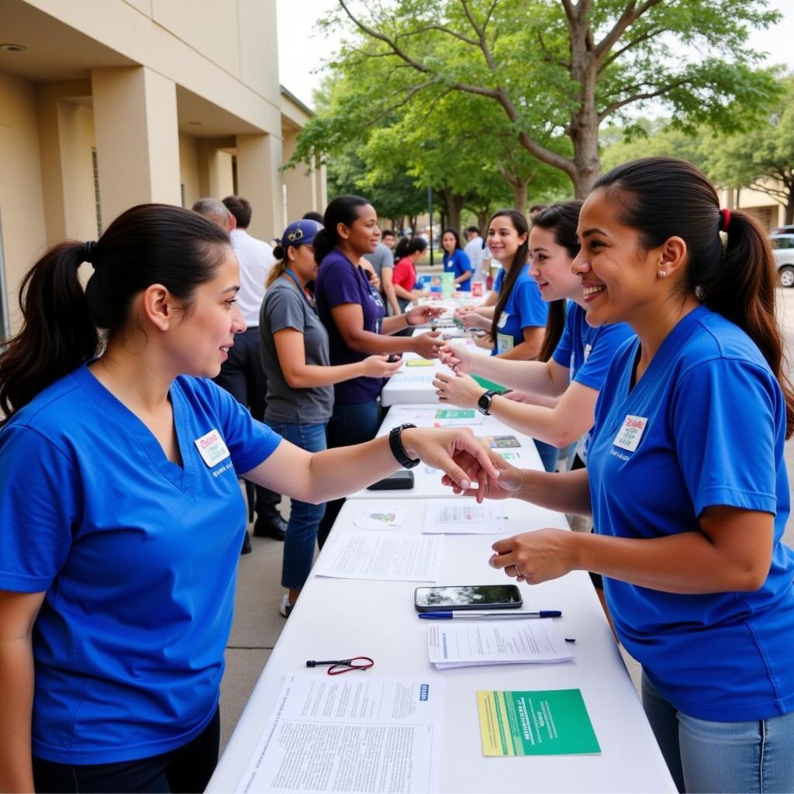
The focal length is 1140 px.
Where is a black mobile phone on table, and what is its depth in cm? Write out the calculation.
Position in the image: (467, 597)
Edges: (414, 598), (520, 595)
Apparent size = sqrt((520 - 414)^2 + (598 - 595)^2) = 106 px
Real size: about 13.7 cm
Distance = focal length * real size / apparent size = 1140 * 13.7 / 106 = 147.3 cm
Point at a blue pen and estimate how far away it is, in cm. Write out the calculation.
Position in the image: (491, 616)
Edges: (419, 616), (560, 614)
Apparent size = sqrt((560 - 419)^2 + (616 - 614)^2) = 141 px
Real size: about 17.8 cm
Distance = focal length * real size / apparent size = 1140 * 17.8 / 141 = 143.9 cm
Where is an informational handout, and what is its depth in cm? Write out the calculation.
Position in the image: (495, 643)
Edges: (427, 643), (562, 641)
Apparent size = sqrt((562 - 427)^2 + (643 - 641)^2) = 135 px
Real size: about 16.2 cm
Distance = focal length * real size / apparent size = 1140 * 16.2 / 135 = 136.8 cm
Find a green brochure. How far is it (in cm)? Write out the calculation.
Position in the image: (536, 723)
Edges: (481, 718), (595, 732)
Apparent size = sqrt((595 - 481)^2 + (732 - 718)^2) = 115 px
Real size: about 12.4 cm
Distance = focal length * real size / apparent size = 1140 * 12.4 / 115 = 122.9 cm
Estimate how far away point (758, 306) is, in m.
1.283
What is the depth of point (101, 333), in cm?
131.2
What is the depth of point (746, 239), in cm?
129.6
